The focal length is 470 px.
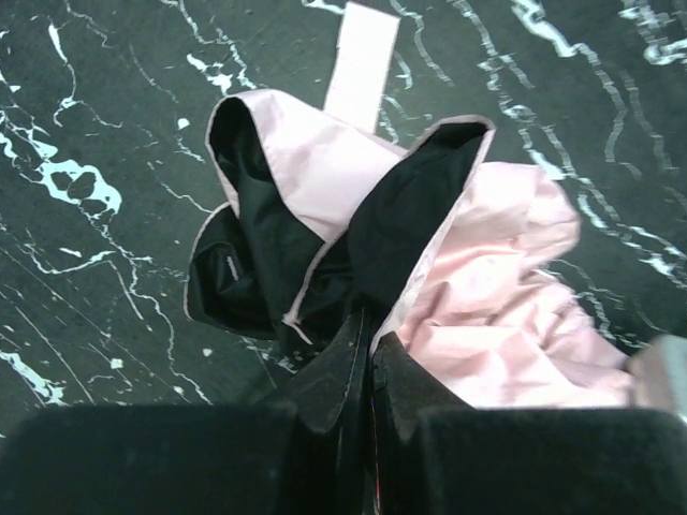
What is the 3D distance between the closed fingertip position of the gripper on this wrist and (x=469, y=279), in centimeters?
7.8

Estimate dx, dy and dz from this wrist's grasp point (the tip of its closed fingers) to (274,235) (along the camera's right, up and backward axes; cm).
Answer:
(-3.8, 2.9, -5.7)

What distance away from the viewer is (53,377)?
10.29 inches

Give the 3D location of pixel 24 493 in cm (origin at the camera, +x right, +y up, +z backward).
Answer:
(-2.1, -1.5, -3.1)

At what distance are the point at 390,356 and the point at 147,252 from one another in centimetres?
19.8

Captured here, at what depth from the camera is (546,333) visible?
0.723 ft

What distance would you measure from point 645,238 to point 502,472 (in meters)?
0.311

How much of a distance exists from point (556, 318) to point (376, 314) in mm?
131

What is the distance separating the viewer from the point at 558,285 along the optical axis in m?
0.226

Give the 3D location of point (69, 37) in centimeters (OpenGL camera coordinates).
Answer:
(-14.0, 11.3, -24.7)

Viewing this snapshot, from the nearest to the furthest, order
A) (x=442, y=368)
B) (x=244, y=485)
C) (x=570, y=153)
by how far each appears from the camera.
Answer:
1. (x=244, y=485)
2. (x=442, y=368)
3. (x=570, y=153)

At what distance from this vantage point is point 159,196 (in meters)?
0.257

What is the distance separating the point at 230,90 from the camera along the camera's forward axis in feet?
0.837

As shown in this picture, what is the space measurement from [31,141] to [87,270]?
7.2 centimetres

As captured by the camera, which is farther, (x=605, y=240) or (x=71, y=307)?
(x=605, y=240)

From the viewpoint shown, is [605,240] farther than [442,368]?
Yes

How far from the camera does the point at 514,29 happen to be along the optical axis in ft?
0.865

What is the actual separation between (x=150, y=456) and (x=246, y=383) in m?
0.248

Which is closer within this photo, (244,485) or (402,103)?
(244,485)

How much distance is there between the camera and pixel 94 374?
0.863 feet

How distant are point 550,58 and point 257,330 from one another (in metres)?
0.230

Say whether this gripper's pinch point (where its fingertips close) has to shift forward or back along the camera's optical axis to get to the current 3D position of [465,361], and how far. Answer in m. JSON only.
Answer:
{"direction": "forward", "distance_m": 0.050}

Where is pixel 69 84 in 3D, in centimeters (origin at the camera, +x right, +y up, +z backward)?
(-14.1, 9.0, -24.9)

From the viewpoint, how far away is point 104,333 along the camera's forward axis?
0.857ft

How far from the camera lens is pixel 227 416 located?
0.034 meters

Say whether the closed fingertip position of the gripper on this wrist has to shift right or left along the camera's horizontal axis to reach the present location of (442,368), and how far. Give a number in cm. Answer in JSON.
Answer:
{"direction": "right", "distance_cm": 3.5}

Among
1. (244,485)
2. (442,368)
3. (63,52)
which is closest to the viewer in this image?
(244,485)
